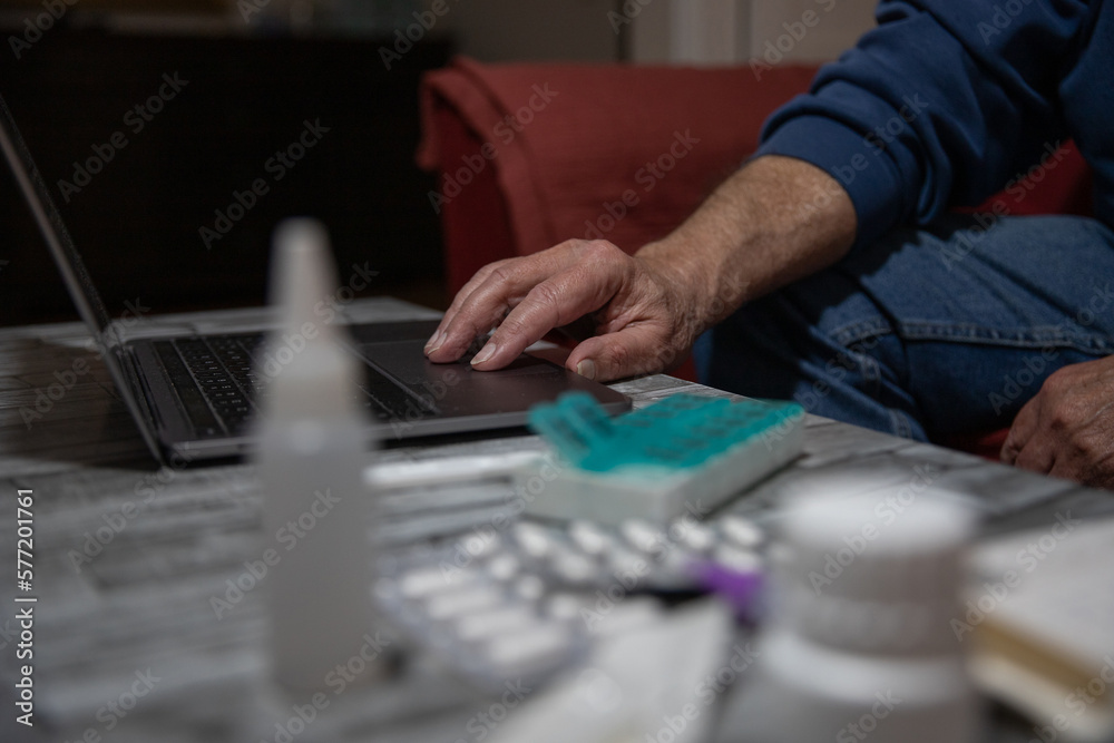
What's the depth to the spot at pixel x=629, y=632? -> 35.9 cm from the camera.
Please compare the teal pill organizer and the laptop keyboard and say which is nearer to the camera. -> The nearer one is the teal pill organizer.
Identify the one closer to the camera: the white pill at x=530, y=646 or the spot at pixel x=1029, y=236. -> The white pill at x=530, y=646 is the nearer one.
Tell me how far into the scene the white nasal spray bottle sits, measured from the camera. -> I'd say 34.5 cm.
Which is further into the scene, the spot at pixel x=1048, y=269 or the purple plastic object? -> The spot at pixel x=1048, y=269 sits farther back.
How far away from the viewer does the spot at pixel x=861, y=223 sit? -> Close to 81.5 cm.
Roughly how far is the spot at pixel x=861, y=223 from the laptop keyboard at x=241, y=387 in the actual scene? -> Roughly 37.1 cm.
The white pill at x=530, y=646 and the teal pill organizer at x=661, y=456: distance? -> roughly 11.4 cm
